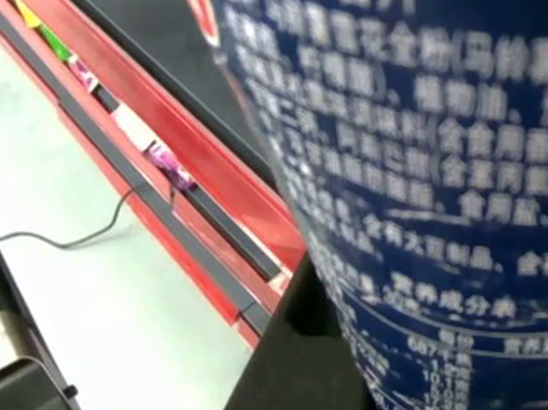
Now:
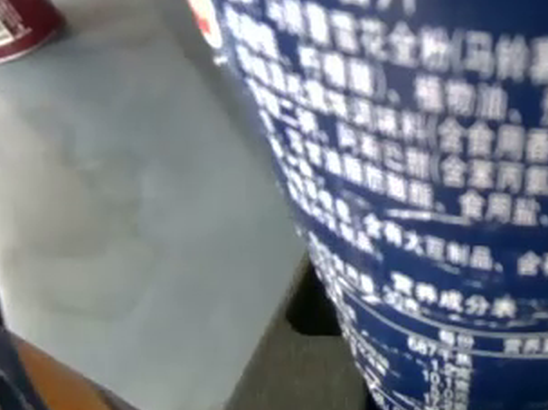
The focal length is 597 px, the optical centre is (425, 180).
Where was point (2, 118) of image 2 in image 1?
out of view
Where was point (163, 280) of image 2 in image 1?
hidden
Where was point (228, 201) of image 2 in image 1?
out of view
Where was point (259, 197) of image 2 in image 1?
out of view
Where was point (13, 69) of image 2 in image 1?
out of view
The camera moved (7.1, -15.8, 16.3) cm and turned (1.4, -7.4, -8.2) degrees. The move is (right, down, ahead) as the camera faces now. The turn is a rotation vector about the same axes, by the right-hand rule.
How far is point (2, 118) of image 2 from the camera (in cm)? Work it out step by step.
In image 1: out of view, so can't triangulate
Depth by eye ≈ 34.8 cm
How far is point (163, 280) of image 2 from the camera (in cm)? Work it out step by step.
In image 1: hidden, so can't triangulate
Depth by eye ≈ 27.0 cm
